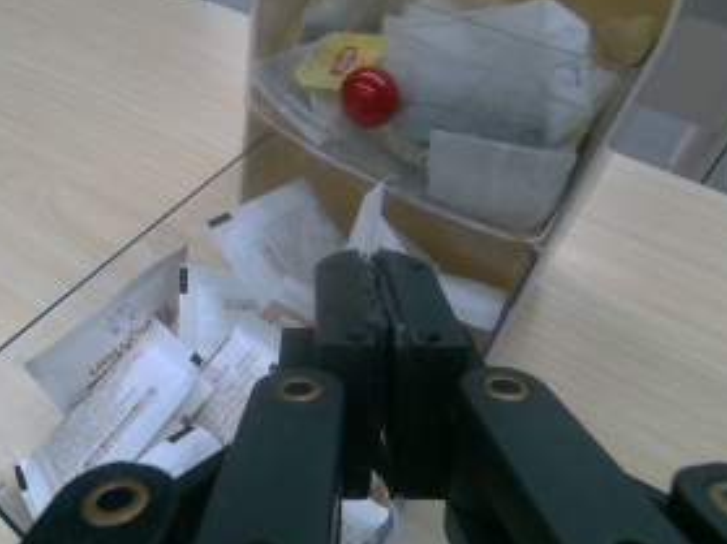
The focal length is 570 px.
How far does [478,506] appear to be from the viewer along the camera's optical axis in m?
0.07

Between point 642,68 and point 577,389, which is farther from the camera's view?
point 577,389

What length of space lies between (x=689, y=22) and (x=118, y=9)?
4.365ft

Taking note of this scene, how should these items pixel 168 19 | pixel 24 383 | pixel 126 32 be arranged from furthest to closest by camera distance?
pixel 168 19 > pixel 126 32 > pixel 24 383

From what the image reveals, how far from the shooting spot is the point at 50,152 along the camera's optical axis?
1.095ft

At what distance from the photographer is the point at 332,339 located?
0.08 metres

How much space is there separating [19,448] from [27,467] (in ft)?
0.06

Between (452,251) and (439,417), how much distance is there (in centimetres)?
14.8

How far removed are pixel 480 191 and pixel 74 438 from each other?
152mm

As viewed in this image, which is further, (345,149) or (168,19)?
(168,19)

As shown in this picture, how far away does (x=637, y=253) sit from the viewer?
0.38 meters

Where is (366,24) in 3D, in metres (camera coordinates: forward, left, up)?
(0.189, -0.001, 0.083)

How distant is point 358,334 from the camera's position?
8.2 centimetres

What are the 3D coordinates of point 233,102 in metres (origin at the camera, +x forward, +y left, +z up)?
(0.425, 0.101, 0.130)

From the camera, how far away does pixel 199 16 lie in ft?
1.75

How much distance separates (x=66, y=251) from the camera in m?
0.28

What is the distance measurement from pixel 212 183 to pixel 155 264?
3.9 cm

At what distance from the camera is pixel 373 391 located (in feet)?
0.27

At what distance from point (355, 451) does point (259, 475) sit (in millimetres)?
28

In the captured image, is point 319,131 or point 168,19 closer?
point 319,131

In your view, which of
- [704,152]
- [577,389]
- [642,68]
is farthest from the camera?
[704,152]

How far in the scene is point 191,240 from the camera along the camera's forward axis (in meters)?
0.22

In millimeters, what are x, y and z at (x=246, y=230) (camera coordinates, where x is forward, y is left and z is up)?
(219, 46, 16)
